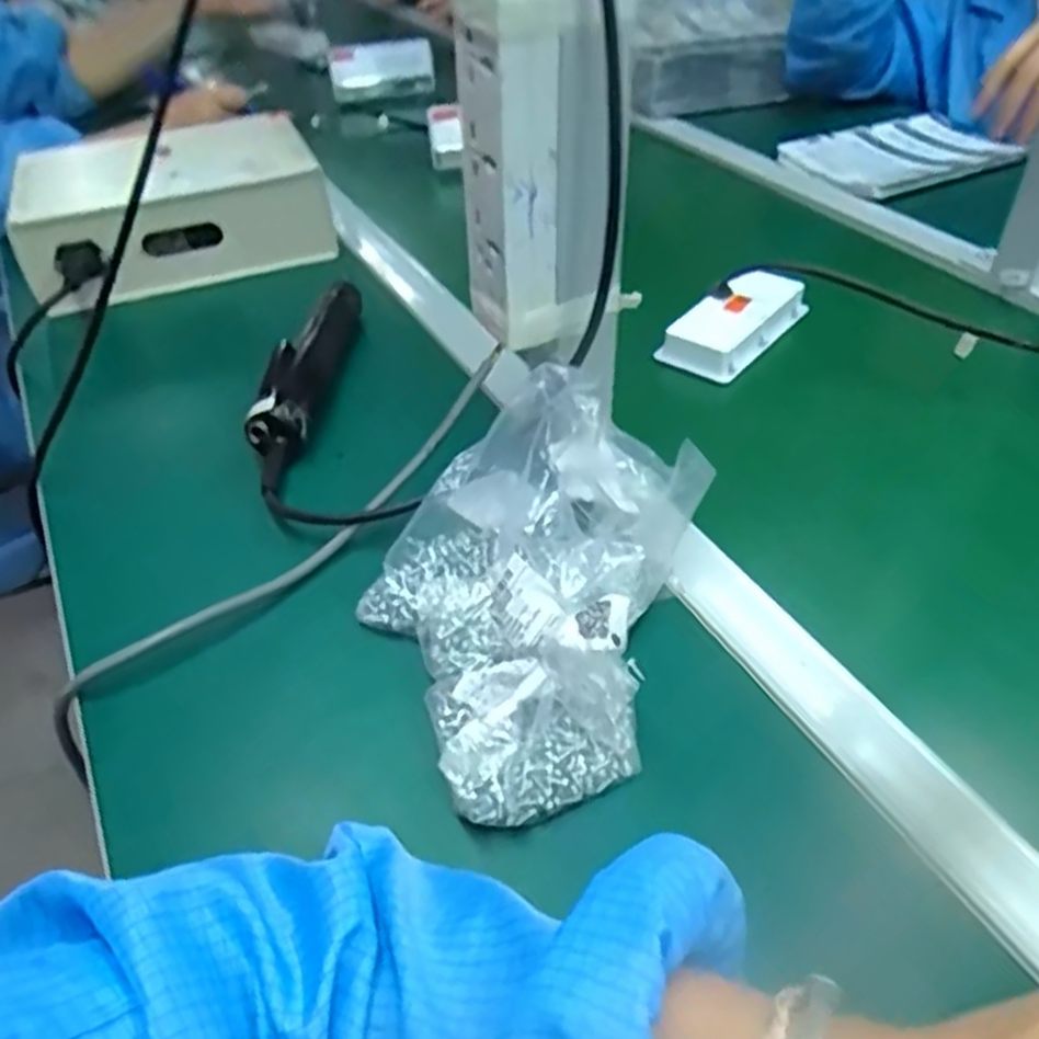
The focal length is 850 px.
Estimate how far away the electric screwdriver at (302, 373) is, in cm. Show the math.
Edge pixels: (358, 289), (261, 490)
Real span across the line of sight ≈ 15.7 cm
Apparent span = √((358 - 261)² + (490 - 289)²) = 223 px
Distance from the camera = focal length × real span / apparent span = 850 × 15.7 / 223 = 59.8 cm
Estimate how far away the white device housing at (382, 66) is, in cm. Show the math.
Edge pixels: (329, 77), (433, 65)
Real span across the line of sight ≈ 14.8 cm
Apparent span = √((433 - 329)² + (77 - 65)²) = 105 px
Distance from the camera = focal length × real span / apparent span = 850 × 14.8 / 105 = 119.8 cm
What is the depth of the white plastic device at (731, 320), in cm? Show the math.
Edge pixels: (682, 370), (786, 276)
Real span across the line of sight ≈ 11.0 cm
Apparent span = √((786 - 682)² + (370 - 276)²) = 140 px
Distance from the camera = focal length × real span / apparent span = 850 × 11.0 / 140 = 66.8 cm
